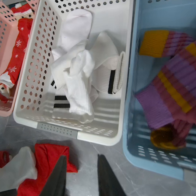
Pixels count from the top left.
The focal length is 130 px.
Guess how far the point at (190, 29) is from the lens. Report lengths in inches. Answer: 10.4 inches or so.
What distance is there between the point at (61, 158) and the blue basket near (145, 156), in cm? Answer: Looks like 13.4 centimeters.
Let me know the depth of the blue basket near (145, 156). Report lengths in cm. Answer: 18.4 centimeters, roughly.
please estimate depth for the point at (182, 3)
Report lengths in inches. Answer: Somewhere near 10.7 inches.
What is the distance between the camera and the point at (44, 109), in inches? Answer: Estimated at 12.1 inches.
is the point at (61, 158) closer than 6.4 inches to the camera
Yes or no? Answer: yes
